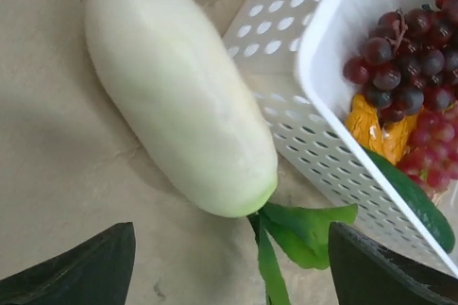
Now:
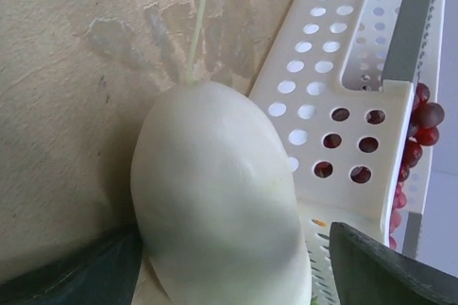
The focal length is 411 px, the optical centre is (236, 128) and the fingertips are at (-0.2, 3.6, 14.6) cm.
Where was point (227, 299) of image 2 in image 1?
[169, 140]
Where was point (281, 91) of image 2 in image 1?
out of view
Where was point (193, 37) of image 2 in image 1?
out of view
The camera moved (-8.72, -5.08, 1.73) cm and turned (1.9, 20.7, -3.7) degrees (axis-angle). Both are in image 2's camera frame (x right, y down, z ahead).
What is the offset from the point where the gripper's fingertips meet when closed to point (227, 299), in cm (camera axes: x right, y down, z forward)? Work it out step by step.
In image 1: (169, 140)
Lens distortion: small
With the camera's turn undone = (169, 140) rotated by (-1.9, -20.7, 3.7) degrees = (-2, 146)
Disparity in x = -2 - 227 = -229 px
Pixels from centre = -2 - 236 = -238 px
Depth = (focal length * move right - pixels from centre * move ahead) / disparity = (411 * (-8.72) - (-238) * 1.73) / (-229) = (-3583.92 - (-411.74)) / (-229) = -3172.18 / (-229) = 13.9 cm
Right of the camera = (x - centre x) * depth / focal length = (227 - 236) * 13.9 / 411 = -0.3 cm
Down from the camera = (y - centre y) * depth / focal length = (299 - 128) * 13.9 / 411 = 5.8 cm
Offset = (right, down, depth) - fingertips = (-0.3, 5.8, 13.9) - (-0.2, 3.6, 14.6) = (-0.1, 2.2, -0.7) cm
Would the fingertips close on that exact spot? maybe
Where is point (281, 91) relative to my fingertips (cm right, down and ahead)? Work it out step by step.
In image 1: out of view, so can't triangulate
Estimated depth ~ 21.2 cm
Right of the camera = (x - centre x) * depth / focal length = (281 - 236) * 21.2 / 411 = 2.3 cm
Down from the camera = (y - centre y) * depth / focal length = (91 - 128) * 21.2 / 411 = -1.9 cm
Offset = (right, down, depth) - fingertips = (2.3, -1.9, 21.2) - (-0.2, 3.6, 14.6) = (2.5, -5.5, 6.6) cm
Would the fingertips close on that exact spot? no
